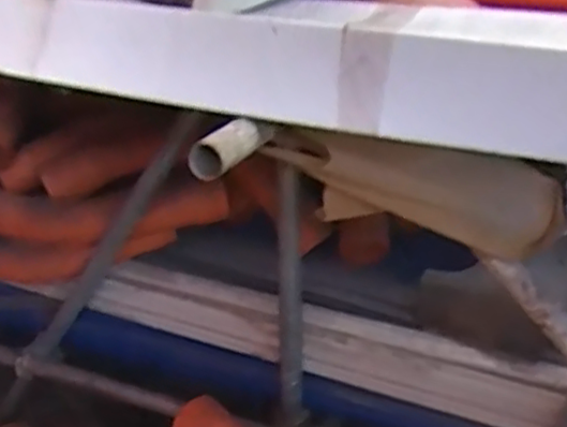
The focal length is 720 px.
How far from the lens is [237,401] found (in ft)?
5.226

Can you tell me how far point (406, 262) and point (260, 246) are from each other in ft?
1.168

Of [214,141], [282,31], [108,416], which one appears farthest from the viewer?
[108,416]

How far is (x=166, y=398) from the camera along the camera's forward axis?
167.4 centimetres

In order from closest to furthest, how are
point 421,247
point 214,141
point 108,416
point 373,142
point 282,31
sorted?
point 214,141 → point 373,142 → point 282,31 → point 421,247 → point 108,416

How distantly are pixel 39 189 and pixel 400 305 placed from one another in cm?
86.0

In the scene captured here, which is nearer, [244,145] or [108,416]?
[244,145]

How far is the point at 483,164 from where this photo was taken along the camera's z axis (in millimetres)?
1022

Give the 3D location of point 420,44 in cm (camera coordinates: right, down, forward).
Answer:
(15.3, -18.9, 83.1)

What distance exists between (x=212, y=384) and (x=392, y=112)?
0.923 metres

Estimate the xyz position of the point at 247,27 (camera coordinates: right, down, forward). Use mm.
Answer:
(-55, -278, 1097)

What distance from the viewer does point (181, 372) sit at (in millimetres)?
1639

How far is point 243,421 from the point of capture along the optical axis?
1.575 m

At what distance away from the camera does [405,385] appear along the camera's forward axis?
59.20 inches

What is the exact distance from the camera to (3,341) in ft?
6.145

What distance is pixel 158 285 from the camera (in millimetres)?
1588

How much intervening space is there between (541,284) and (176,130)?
72.8 centimetres

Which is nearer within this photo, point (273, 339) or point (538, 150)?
point (538, 150)

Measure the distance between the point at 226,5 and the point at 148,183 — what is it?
0.500m

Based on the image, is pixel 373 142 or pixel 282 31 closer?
pixel 373 142

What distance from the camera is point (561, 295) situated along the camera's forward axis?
136.5 cm

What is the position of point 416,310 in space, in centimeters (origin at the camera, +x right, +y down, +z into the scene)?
(27.0, 19.8, 147.9)

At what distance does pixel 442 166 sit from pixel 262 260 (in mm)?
770
